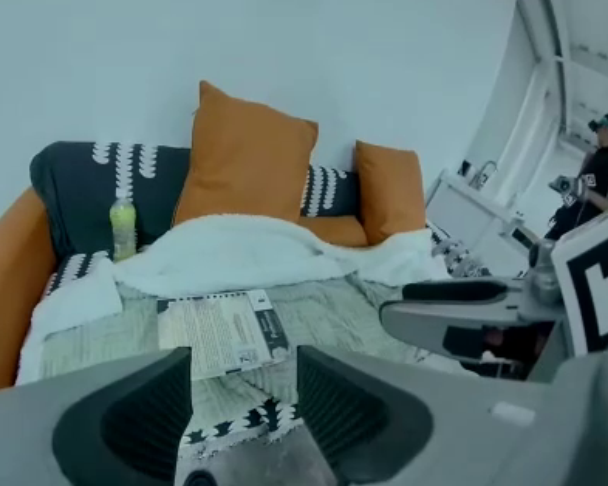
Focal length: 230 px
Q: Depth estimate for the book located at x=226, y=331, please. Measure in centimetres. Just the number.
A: 42.0
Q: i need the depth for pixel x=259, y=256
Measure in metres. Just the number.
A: 0.566
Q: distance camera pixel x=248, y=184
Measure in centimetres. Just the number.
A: 53.8
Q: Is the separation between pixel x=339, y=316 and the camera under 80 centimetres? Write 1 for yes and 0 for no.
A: 1
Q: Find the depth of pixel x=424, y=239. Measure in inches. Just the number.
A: 40.9
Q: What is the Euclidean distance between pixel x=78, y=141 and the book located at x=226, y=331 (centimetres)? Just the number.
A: 63.6
